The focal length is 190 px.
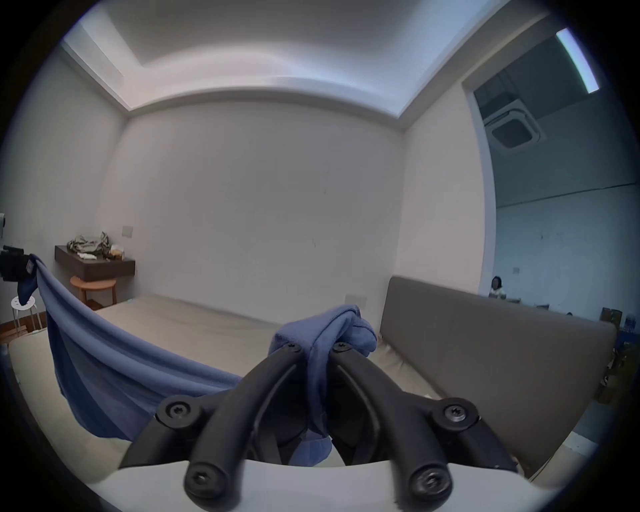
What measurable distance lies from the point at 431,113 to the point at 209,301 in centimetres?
231.0

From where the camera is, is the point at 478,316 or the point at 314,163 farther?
the point at 314,163

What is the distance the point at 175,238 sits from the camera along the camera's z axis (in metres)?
1.260

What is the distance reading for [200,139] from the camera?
1.254 meters

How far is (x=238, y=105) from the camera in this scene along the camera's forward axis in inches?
50.42

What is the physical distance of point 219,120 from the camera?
1.267 metres

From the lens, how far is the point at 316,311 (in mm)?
1411

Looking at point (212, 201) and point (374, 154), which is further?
point (374, 154)

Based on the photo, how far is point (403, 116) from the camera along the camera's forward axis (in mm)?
1258

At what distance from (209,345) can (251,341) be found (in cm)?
25.3

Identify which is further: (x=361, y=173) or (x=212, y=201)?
(x=361, y=173)

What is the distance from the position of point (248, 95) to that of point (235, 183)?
0.883 meters

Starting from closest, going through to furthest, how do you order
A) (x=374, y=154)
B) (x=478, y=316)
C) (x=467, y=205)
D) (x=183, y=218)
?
(x=478, y=316)
(x=467, y=205)
(x=183, y=218)
(x=374, y=154)

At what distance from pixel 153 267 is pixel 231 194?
0.959 m

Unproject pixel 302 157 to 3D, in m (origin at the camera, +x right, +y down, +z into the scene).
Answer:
(-0.137, -0.790, 1.376)

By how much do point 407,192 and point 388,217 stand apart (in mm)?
276

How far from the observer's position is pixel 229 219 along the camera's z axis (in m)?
1.319

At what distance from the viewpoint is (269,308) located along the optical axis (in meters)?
1.367

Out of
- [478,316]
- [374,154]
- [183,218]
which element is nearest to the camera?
[478,316]

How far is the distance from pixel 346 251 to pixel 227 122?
154.7 cm

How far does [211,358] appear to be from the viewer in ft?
2.391

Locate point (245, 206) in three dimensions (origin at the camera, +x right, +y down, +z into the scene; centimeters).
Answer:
(-56.1, -37.4, 133.3)

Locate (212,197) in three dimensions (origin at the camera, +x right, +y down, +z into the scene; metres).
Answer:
(-0.851, -0.461, 1.295)
